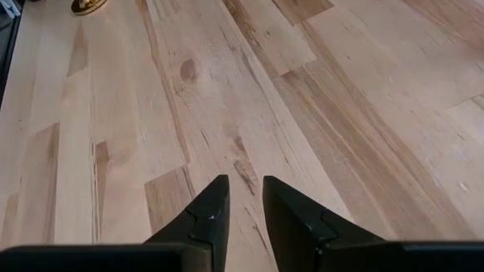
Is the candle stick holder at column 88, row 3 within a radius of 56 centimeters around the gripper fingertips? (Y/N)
Y
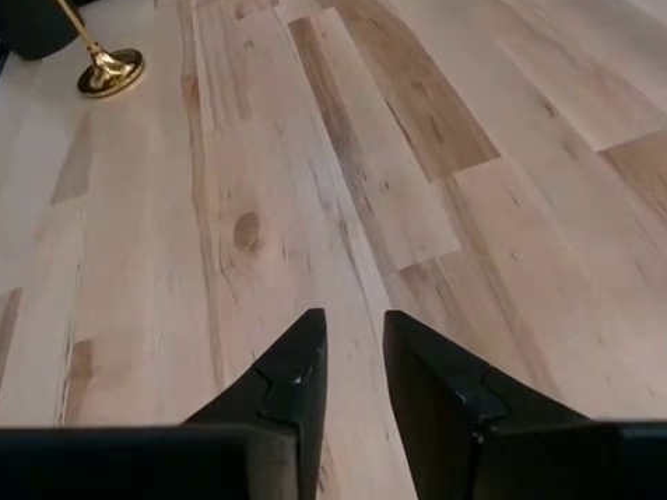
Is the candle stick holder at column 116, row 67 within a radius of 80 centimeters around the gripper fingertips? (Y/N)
Y
